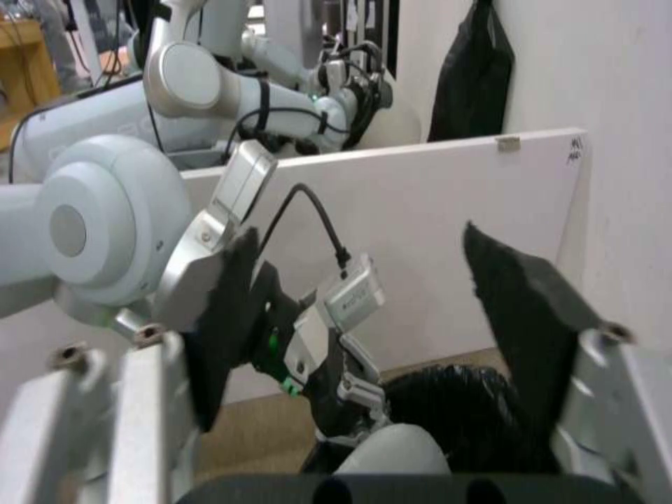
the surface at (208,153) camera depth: 106.7 centimetres
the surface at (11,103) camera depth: 216.6 centimetres
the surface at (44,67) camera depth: 226.3 centimetres
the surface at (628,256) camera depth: 61.1 centimetres
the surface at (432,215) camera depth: 65.6 centimetres
